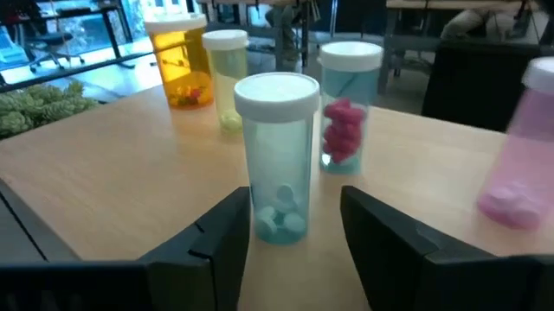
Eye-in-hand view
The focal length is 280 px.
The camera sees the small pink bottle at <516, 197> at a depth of 11.0 centimetres.
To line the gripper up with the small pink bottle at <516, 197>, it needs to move 8.4 centimetres right.
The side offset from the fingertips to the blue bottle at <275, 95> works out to 1.1 centimetres left.
